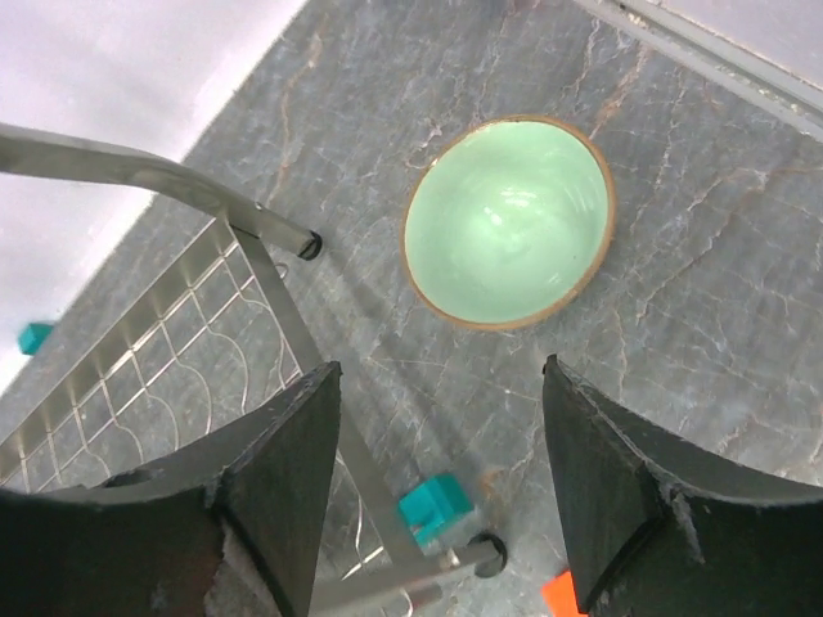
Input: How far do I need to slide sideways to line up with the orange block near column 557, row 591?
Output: Right by 5.6 cm.
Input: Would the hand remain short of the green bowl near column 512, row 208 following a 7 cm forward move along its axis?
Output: Yes.
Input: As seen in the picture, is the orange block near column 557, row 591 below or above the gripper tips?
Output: Below.
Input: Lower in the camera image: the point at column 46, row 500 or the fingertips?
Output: The point at column 46, row 500.
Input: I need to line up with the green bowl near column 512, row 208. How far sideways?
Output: Right by 3.9 cm.
